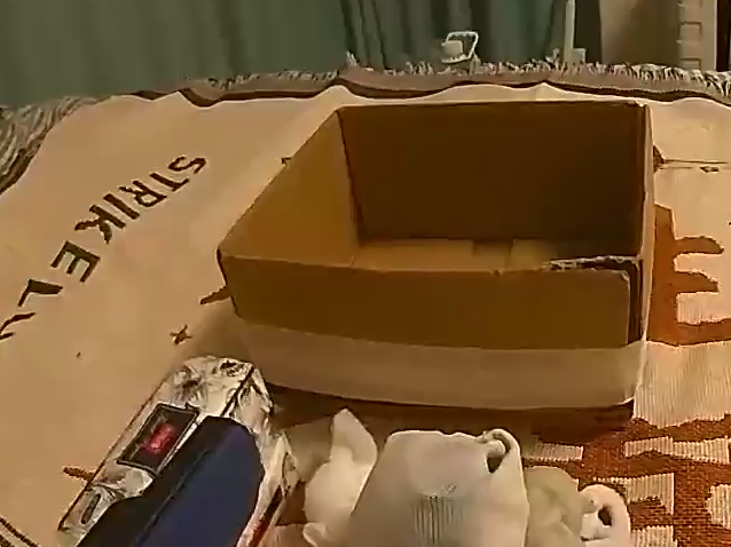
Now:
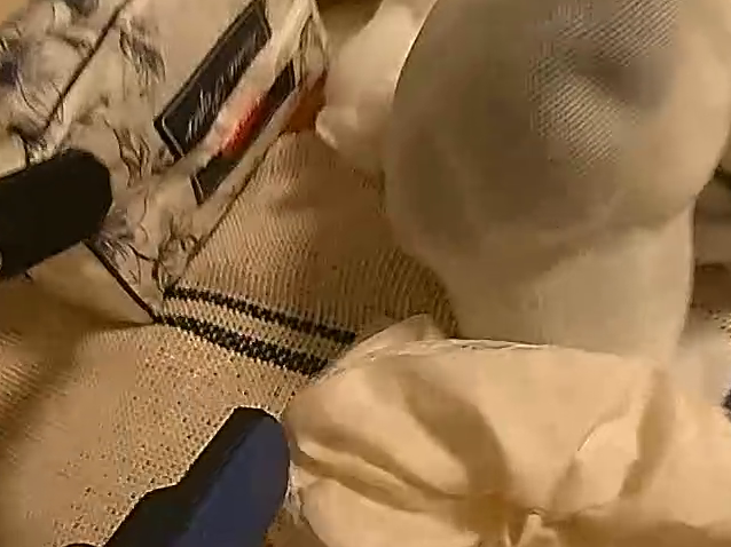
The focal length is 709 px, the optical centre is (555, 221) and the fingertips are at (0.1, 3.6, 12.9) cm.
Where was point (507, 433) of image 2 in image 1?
out of view
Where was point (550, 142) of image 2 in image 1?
out of view
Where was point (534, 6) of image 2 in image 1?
[411, 516]
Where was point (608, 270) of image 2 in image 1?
out of view
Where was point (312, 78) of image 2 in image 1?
[291, 489]
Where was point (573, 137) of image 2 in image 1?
out of view
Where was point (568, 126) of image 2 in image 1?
out of view
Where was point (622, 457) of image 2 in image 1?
out of view
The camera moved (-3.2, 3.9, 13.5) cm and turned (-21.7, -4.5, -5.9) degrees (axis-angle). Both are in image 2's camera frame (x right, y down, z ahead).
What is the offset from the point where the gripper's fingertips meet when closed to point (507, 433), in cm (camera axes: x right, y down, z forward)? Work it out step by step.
Match in image 1: out of view, so can't triangulate
Depth by eye ≈ 10.7 cm
Right of the camera = (x − centre x) × depth / focal length = (507 − 555) × 10.7 / 709 = -0.7 cm
Down from the camera = (y − centre y) × depth / focal length = (433 − 221) × 10.7 / 709 = 3.2 cm
From the fingertips = (right, down, depth) − fingertips = (-0.7, 3.2, 10.7) − (0.1, 3.6, 12.9) = (-0.8, -0.4, -2.2) cm
Between the fingers? yes
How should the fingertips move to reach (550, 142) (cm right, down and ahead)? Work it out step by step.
Match in image 1: out of view, so can't triangulate
Depth by eye ≈ 11.3 cm
Right of the camera = (x − centre x) × depth / focal length = (550 − 555) × 11.3 / 709 = -0.1 cm
Down from the camera = (y − centre y) × depth / focal length = (142 − 221) × 11.3 / 709 = -1.3 cm
From the fingertips = (right, down, depth) − fingertips = (-0.1, -1.3, 11.3) − (0.1, 3.6, 12.9) = (-0.2, -4.9, -1.6) cm
Between the fingers? no
